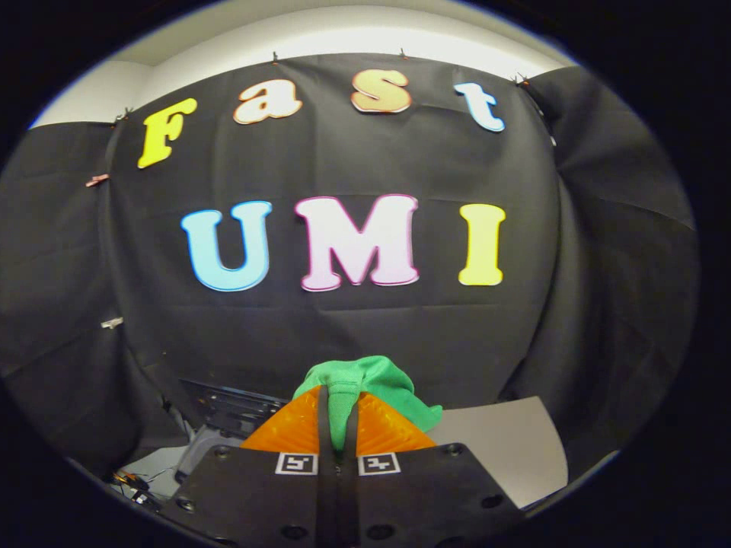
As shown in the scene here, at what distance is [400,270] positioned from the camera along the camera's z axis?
2.458 feet

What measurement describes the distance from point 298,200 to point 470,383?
99.7 centimetres

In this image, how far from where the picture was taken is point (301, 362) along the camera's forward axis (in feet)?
2.624

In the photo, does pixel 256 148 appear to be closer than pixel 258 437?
No

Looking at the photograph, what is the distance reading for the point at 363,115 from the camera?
0.624m

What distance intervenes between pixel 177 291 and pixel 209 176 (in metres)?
0.480

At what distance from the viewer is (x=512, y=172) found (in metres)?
0.681

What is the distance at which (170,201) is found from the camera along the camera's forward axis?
627mm

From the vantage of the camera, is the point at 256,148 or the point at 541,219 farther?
the point at 541,219

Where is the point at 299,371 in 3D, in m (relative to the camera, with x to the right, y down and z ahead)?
(-0.231, 0.403, 0.808)

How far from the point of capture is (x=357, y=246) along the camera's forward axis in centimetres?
72.2

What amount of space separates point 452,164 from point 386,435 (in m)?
0.804

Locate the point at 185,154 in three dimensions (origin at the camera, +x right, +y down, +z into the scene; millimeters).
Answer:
(-602, -491, 592)

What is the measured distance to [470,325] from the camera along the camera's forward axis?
31.51 inches

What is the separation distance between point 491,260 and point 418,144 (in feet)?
1.586

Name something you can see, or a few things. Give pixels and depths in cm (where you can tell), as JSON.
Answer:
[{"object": "black cloth wall", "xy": [336, 326], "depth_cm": 77.5}, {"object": "green cloth", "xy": [375, 384]}]

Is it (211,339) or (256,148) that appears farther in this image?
(211,339)

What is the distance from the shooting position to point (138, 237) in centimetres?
63.6
